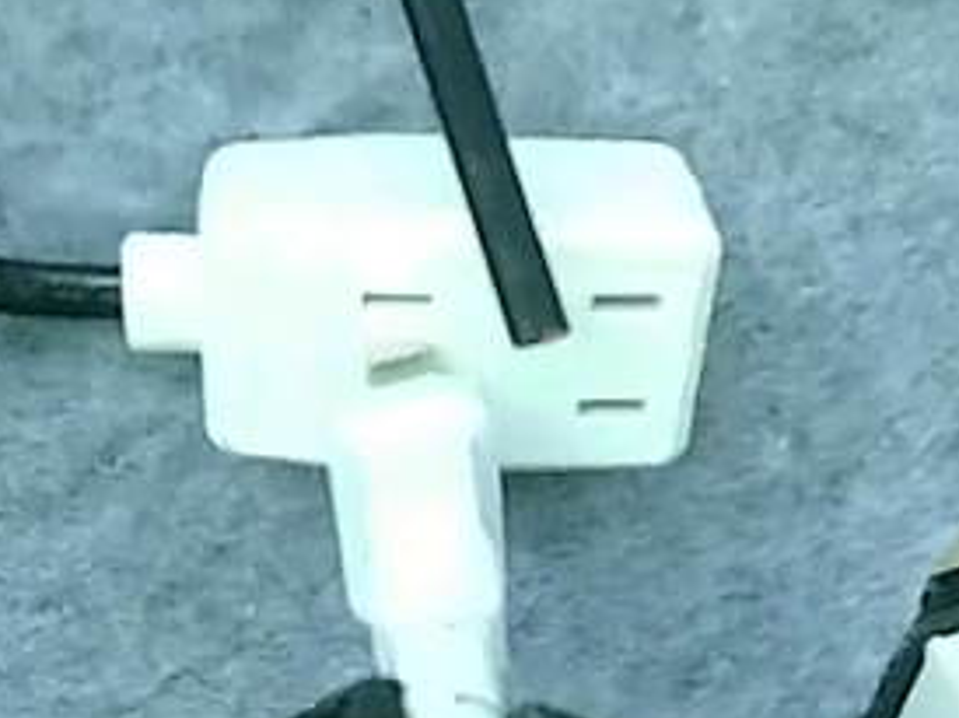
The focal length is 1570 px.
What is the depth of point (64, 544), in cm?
17.3
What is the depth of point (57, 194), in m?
0.153
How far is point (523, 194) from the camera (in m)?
0.142
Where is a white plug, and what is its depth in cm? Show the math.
Pixel: (334, 260)
Edge pixels: (122, 290), (710, 309)
Size in the image = sqrt((710 - 122)**2 + (309 - 290)**2) = 588 px
Actual size ~ 5.6 cm
Depth = focal length * actual size / size in the image = 1570 * 5.6 / 588 = 15.0 cm
